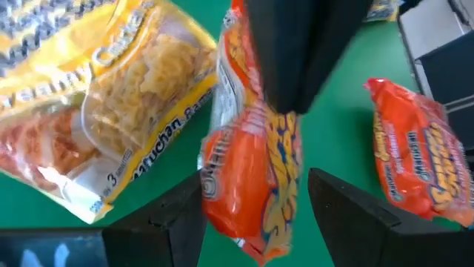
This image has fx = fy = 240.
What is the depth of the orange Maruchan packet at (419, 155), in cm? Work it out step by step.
True size ~ 12.2 cm
Opposite edges: (400, 86), (436, 216)
Apparent size = sqrt((436 - 400)**2 + (216 - 86)**2) = 135 px
Depth = focal length * true size / apparent size = 240 * 12.2 / 135 = 21.7 cm
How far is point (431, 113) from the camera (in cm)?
24.0
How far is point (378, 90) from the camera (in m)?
0.23
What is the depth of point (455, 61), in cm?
194.5
